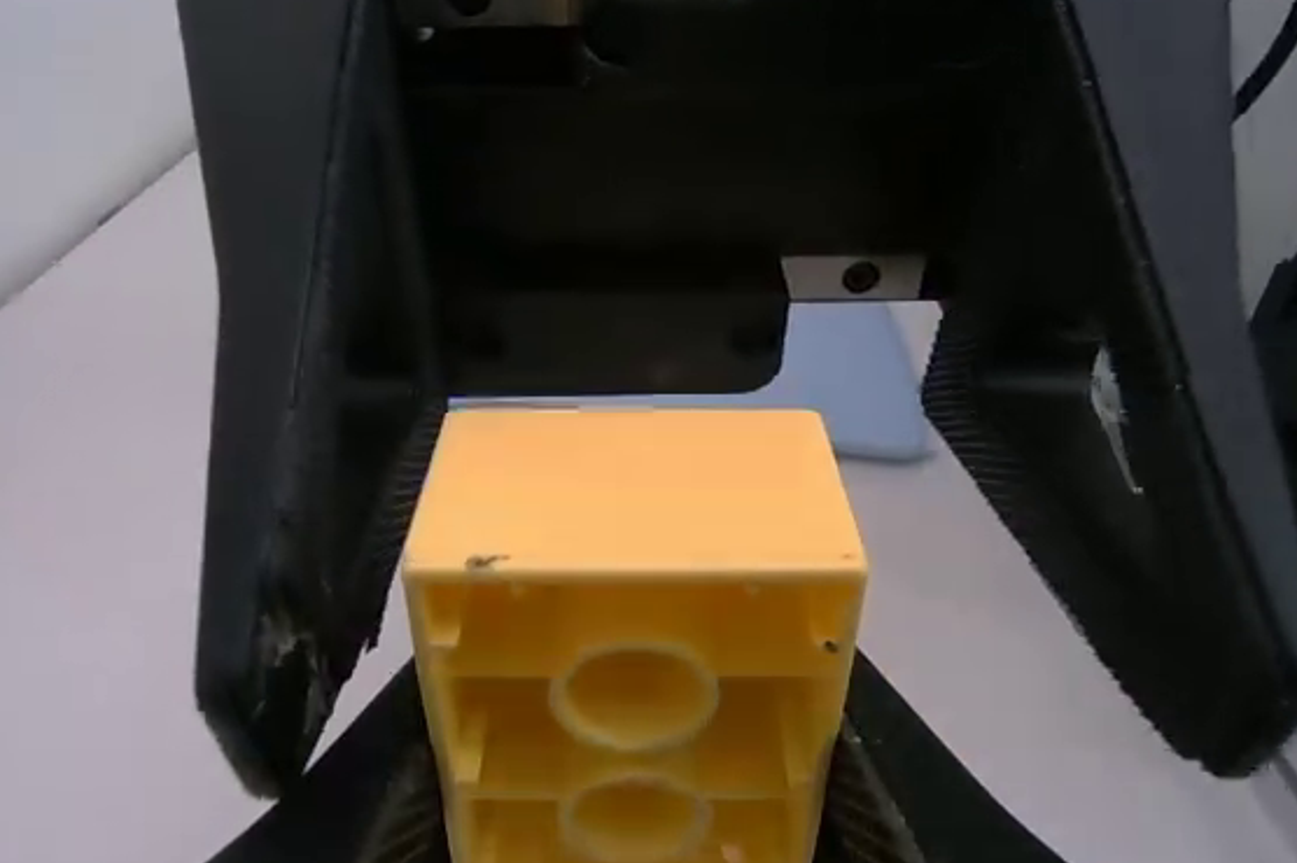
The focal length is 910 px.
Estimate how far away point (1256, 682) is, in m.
0.062
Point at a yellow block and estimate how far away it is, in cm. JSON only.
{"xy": [638, 551], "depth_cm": 6.2}
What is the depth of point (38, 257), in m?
0.634
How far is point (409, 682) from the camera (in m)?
0.077
